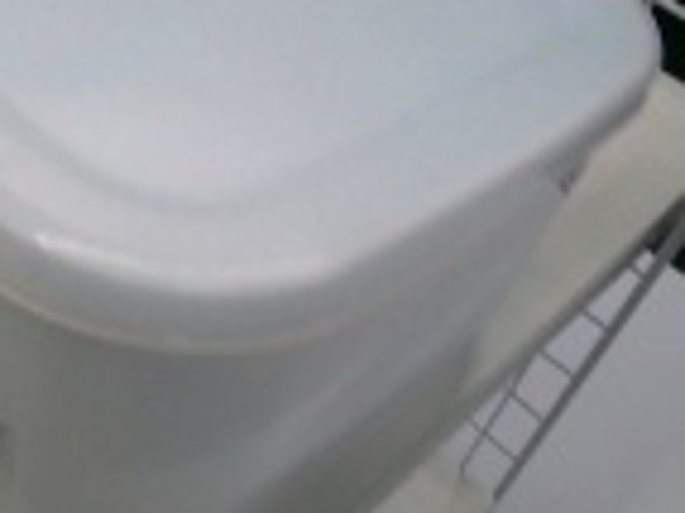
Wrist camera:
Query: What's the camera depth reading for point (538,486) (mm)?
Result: 447
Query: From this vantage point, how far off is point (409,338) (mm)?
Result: 170
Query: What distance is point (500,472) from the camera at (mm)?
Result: 445
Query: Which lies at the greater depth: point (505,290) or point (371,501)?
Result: point (505,290)
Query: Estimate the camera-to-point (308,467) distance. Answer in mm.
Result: 168
